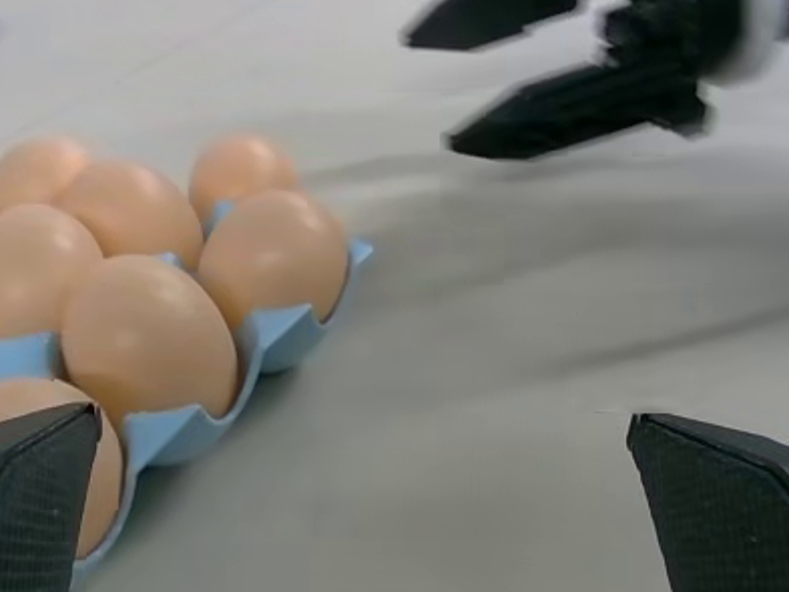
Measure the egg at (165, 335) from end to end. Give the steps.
Physical size ≈ 4.0 cm
Edges: (62, 346), (228, 329)
Apparent size = sqrt((228 - 62)^2 + (346 - 329)^2) = 167 px
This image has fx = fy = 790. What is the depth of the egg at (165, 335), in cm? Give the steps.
Depth = focal length * physical size / apparent size = 790 * 4.0 / 167 = 18.9 cm
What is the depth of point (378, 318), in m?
0.258
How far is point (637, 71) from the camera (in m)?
0.259
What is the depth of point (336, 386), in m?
0.239
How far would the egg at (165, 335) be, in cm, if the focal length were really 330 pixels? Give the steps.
Depth = focal length * physical size / apparent size = 330 * 4.0 / 167 = 7.9 cm
